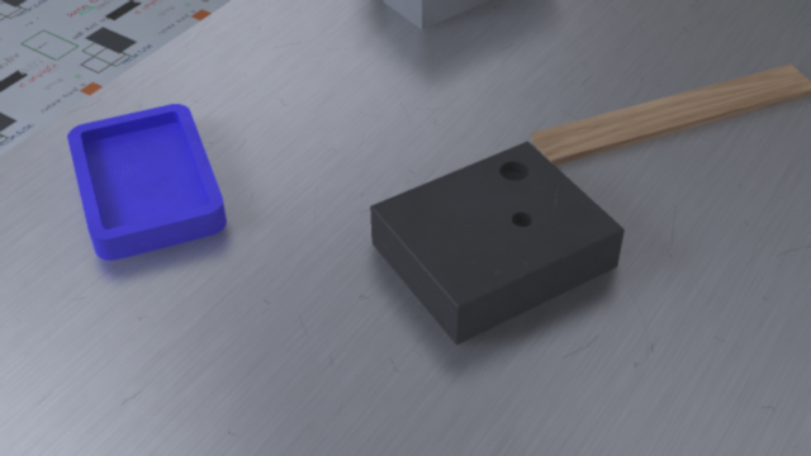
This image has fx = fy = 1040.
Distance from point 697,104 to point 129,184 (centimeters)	32.1
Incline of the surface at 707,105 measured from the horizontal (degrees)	0
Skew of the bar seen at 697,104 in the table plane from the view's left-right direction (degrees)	22
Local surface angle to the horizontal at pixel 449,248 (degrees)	0
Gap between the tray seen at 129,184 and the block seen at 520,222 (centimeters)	7.7
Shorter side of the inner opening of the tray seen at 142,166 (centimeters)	5.4
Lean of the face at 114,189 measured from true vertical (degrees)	90
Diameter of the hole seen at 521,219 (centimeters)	1.0
